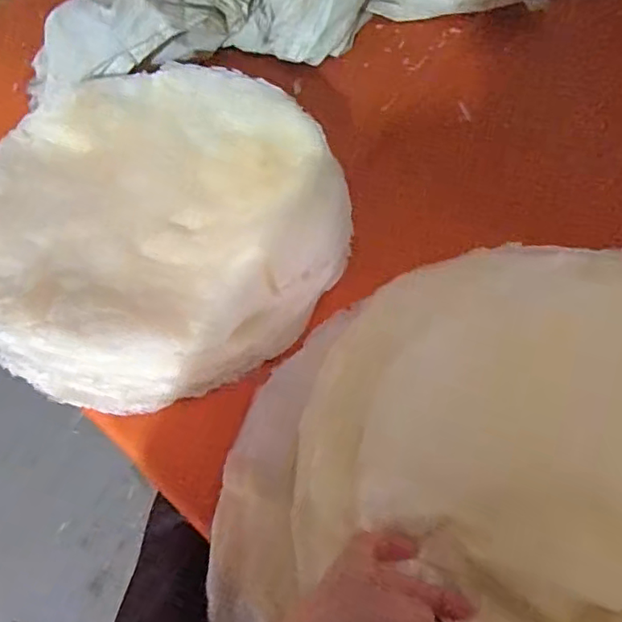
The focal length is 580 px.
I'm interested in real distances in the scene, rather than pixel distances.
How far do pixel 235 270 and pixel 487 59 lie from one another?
1.468 ft

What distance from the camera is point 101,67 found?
2.033ft

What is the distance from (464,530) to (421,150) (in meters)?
0.39

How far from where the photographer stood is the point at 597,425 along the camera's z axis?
0.43m

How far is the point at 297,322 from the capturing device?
503 millimetres

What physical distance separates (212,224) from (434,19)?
462mm

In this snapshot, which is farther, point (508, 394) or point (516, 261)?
point (516, 261)

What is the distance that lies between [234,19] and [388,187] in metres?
0.30

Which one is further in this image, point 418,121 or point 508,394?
point 418,121

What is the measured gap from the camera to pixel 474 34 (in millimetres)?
736

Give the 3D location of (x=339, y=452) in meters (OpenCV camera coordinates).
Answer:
(0.018, 0.102, 0.453)

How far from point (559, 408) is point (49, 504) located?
2.884 ft

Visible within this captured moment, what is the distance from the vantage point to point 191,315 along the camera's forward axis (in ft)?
1.57

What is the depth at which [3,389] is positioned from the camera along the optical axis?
3.516ft

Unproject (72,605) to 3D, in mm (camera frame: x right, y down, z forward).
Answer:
(-385, 464, 960)

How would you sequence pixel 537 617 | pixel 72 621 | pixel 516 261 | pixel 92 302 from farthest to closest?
pixel 72 621 → pixel 516 261 → pixel 92 302 → pixel 537 617

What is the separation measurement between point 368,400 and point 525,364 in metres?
0.12

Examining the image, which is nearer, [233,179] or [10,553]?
[233,179]

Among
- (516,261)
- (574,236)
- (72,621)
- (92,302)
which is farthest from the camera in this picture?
(72,621)

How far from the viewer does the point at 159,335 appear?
1.522 ft

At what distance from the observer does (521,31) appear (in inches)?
28.45

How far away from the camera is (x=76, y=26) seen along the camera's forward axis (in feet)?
1.99

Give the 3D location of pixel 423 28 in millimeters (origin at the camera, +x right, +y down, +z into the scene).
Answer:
(151, -380, 750)
